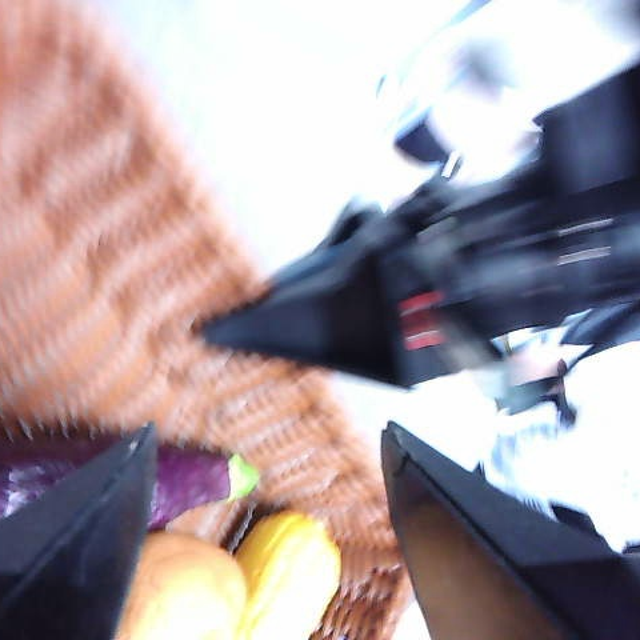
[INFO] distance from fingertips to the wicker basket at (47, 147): 16.4 centimetres
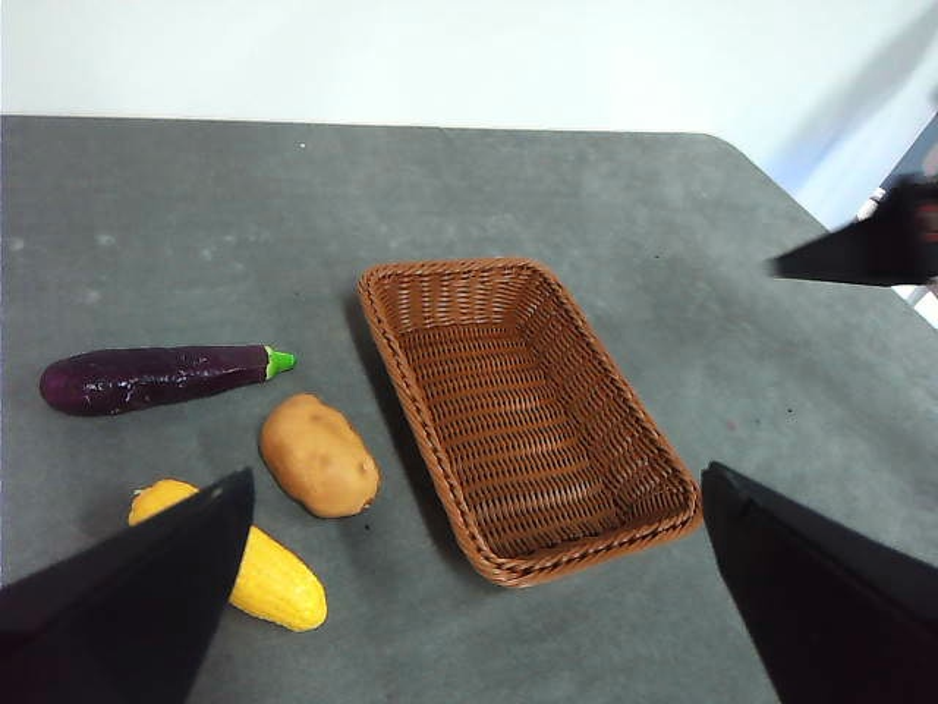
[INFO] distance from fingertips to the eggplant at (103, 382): 40.6 centimetres
